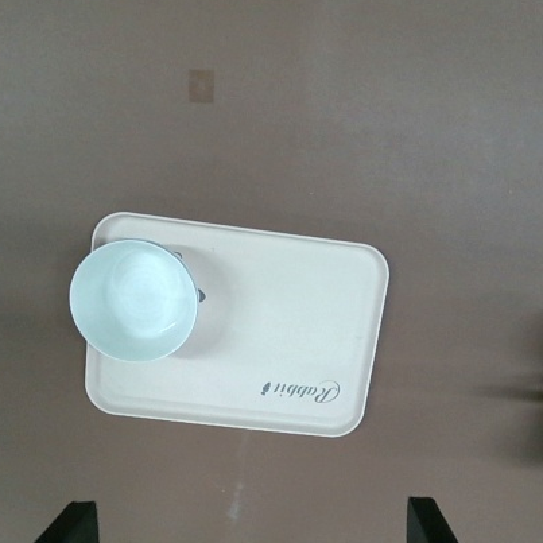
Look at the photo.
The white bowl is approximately 11.8 cm in width.
